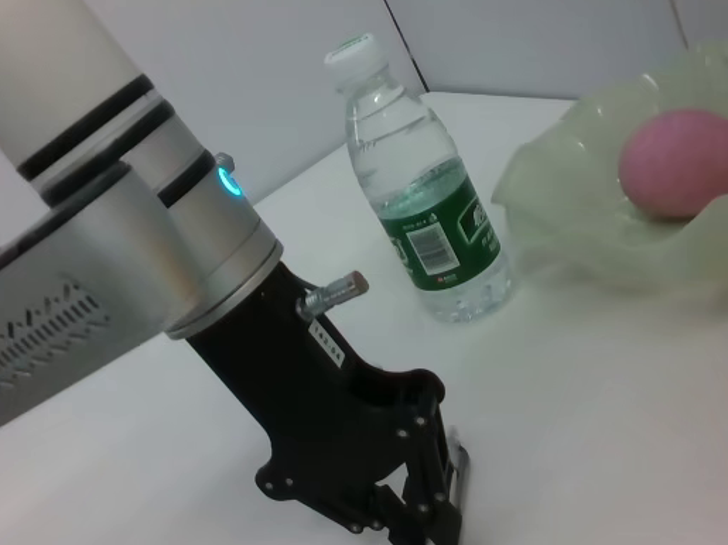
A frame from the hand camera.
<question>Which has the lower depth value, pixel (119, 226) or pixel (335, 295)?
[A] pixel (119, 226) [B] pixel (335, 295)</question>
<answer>A</answer>
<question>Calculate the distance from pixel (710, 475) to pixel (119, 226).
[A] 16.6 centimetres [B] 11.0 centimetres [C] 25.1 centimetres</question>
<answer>C</answer>
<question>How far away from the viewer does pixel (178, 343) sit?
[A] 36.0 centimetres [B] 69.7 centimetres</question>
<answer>B</answer>
